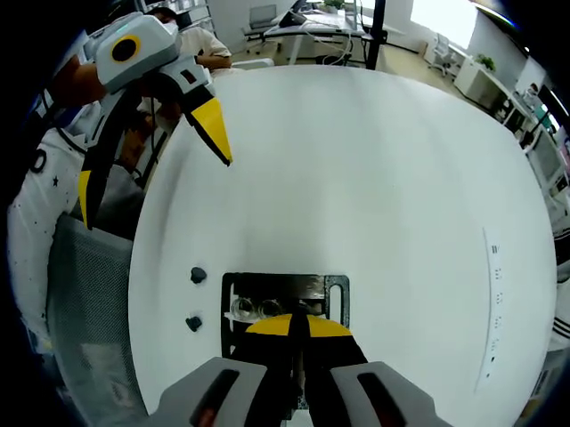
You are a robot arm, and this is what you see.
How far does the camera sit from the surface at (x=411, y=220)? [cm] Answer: 20.9
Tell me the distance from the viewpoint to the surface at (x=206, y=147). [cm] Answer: 27.5
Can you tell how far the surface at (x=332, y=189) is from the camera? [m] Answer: 0.230
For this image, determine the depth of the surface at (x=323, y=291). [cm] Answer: 15.0
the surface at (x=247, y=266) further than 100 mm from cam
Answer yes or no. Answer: yes
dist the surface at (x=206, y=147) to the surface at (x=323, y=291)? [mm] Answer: 283
